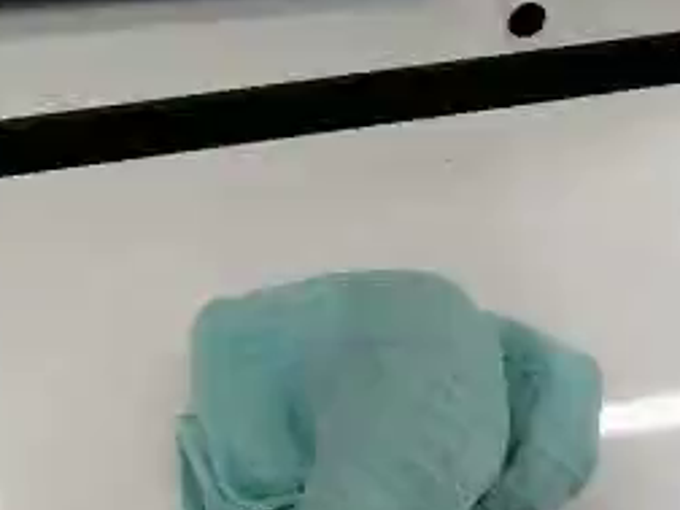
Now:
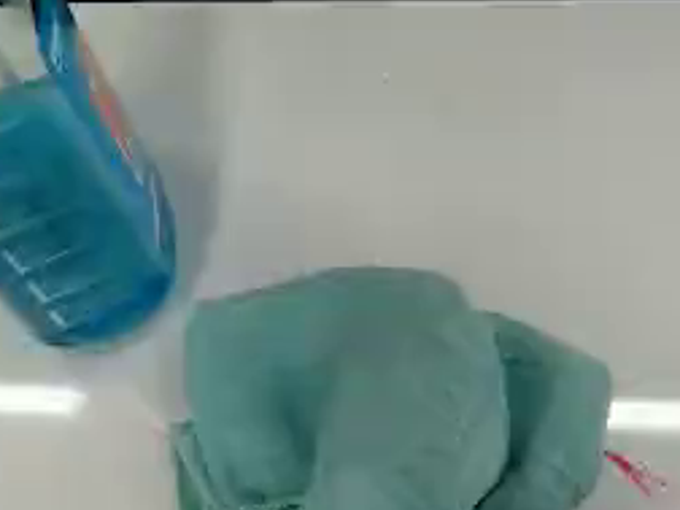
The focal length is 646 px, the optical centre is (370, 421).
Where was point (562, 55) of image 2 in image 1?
[161, 219]
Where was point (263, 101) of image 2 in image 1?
out of view
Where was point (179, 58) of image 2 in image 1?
out of view
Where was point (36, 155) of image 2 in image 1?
out of view
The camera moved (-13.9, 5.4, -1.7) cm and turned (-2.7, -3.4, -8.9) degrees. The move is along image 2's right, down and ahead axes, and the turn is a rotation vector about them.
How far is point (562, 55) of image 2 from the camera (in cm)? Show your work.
In image 1: (161, 219)
Lens distortion: small
Corrected for the turn = (161, 219) rotated by (2.7, 3.4, 8.9) degrees = (235, 161)
Shift in x = 235 − 562 = -327 px
Pixels from centre = 235 − 370 = -135 px
Depth = (focal length × move right − pixels from centre × move ahead) / shift = (646 × (-13.9) − (-135) × (-1.7)) / (-327) = (-8979.4 − 229.5) / (-327) = -9208.9 / (-327) = 28.2 cm
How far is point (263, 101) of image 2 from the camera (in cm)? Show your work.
In image 1: out of view, so can't triangulate
Depth by eye ≈ 27.4 cm
